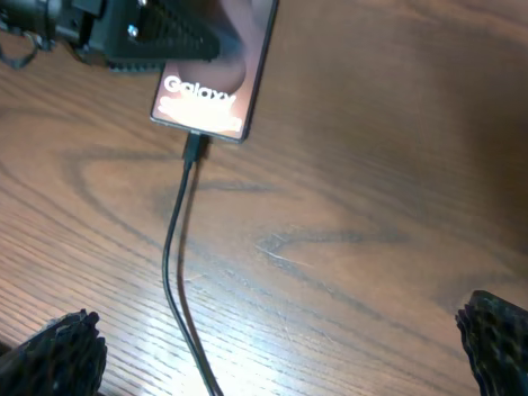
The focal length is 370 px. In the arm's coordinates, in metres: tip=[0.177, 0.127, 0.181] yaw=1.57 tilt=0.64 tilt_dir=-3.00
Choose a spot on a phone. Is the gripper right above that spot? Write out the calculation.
Phone: at (207, 90)
Where the gripper would land: (295, 297)
Gap right in the picture ≈ -0.071 m
Gap up in the picture ≈ 0.170 m
Picture right, in the arm's axes = (cos(yaw), sin(yaw)) = (cos(1.57), sin(1.57)) = (0.001, 1.000)
Picture up, in the arm's axes = (-sin(yaw), cos(yaw)) = (-1.000, 0.001)
Move = gap right × picture right + gap up × picture up = -0.071 × (0.001, 1.000) + 0.170 × (-1.000, 0.001) = (-0.170, -0.071) m
Goal = tip + move = (0.177, 0.127) + (-0.170, -0.071) = (0.007, 0.056) m
Length of the move = √((-0.170)² + (-0.071)²) = 0.184 m
Lined up (within 0.02 m)? 0.184 ≥ 0.02, so no
